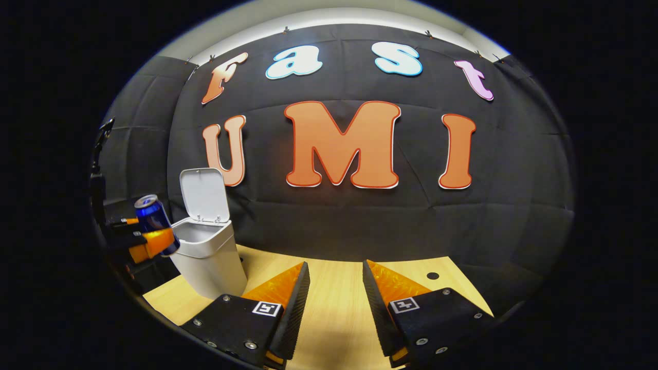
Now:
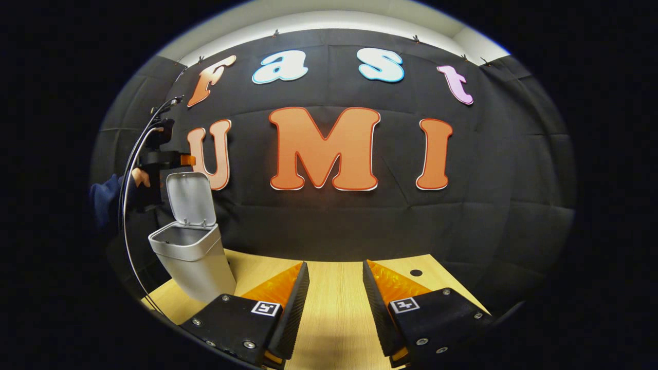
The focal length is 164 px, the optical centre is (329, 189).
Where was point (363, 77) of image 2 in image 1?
[380, 71]
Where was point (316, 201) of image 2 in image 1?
[334, 198]
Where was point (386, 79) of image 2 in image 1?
[404, 72]
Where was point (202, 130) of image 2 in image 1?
[217, 127]
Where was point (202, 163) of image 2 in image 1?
[217, 159]
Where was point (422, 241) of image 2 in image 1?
[442, 243]
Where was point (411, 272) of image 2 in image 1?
[428, 275]
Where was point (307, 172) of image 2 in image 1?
[325, 168]
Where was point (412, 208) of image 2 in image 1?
[433, 208]
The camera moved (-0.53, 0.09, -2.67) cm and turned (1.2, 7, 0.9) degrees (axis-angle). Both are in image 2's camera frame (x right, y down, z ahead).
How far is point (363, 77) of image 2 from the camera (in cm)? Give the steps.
Match in image 1: (380, 71)
Lens distortion: too large to triangulate
Depth ≈ 48.1 cm
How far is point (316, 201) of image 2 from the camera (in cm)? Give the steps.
Match in image 1: (334, 198)
Lens distortion: small
Corrected for the turn = (334, 198) rotated by (-1.2, -7, -0.9) degrees = (314, 202)
Disparity in x = 314 - 316 = -2 px, too small to triangulate
Depth ≈ 61.3 cm
